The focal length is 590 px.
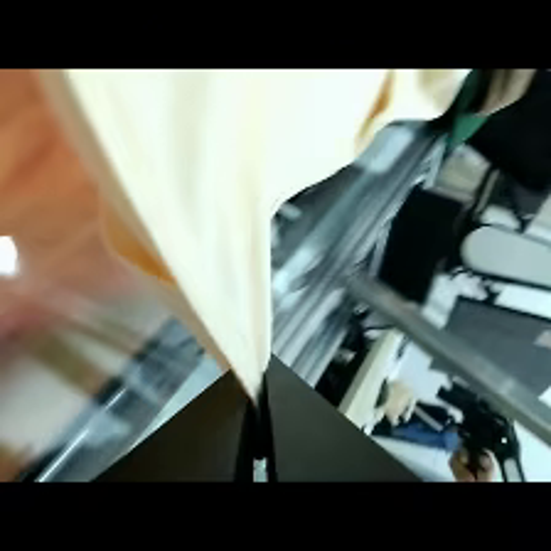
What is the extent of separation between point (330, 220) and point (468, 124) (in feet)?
1.420

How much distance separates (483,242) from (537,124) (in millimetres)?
1299

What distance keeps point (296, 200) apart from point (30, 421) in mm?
271

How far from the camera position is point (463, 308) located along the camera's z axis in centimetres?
171.3

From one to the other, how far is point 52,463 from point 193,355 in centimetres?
11.4

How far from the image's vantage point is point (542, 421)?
1.603 ft

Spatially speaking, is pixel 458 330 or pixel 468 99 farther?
pixel 458 330

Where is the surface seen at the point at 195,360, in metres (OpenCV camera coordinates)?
(-0.040, 0.050, 0.390)

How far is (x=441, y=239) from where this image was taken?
69.5 cm

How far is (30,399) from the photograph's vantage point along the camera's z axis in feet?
0.895

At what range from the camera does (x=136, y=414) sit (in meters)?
0.344

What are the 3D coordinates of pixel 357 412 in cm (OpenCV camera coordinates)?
(17.8, 22.4, 104.1)

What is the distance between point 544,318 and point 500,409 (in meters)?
1.291

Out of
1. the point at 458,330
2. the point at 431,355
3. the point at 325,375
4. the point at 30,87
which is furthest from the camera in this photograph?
the point at 458,330

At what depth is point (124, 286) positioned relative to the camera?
0.292 m

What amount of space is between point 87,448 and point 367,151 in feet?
1.231

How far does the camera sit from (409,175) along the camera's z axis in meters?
0.733

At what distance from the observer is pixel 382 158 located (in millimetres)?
609

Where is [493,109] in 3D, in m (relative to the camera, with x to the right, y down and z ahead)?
(0.333, -0.248, 0.833)

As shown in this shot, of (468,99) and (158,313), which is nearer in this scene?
(158,313)

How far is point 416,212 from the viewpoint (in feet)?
2.334

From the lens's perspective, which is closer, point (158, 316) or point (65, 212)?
point (65, 212)

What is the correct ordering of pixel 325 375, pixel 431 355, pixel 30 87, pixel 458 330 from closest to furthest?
pixel 30 87 → pixel 431 355 → pixel 325 375 → pixel 458 330
